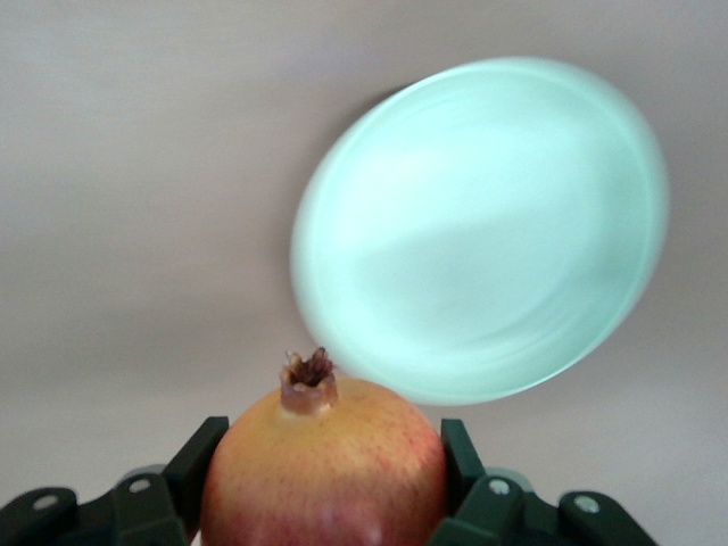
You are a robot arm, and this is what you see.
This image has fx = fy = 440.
[INFO] the pale green plate near 479,232 - width: 252 mm
